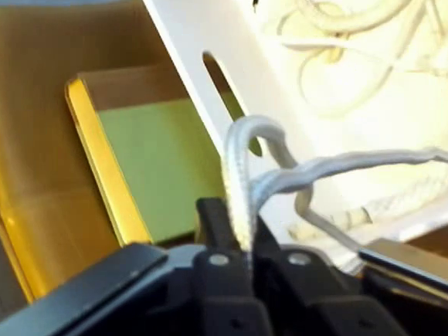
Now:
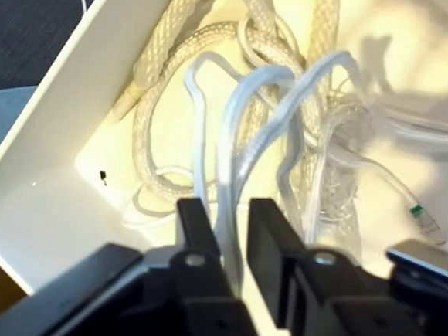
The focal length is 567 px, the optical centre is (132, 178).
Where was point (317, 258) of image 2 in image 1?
on the gripper
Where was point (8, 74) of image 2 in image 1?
out of view
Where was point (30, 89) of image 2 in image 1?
out of view
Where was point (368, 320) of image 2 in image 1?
on the gripper
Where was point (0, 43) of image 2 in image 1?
out of view
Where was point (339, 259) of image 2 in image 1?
on the gripper
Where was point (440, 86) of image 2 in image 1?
out of view
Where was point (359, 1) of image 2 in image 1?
out of view
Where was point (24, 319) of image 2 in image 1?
on the gripper
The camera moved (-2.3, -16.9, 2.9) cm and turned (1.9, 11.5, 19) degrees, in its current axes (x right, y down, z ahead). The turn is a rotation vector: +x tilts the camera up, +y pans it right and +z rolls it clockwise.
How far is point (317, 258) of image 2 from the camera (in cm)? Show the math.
Match in image 1: it moves with the camera, so can't triangulate
Estimated depth ≈ 13.0 cm
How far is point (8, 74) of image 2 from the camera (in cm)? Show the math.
Match in image 1: out of view, so can't triangulate
Estimated depth ≈ 143.0 cm
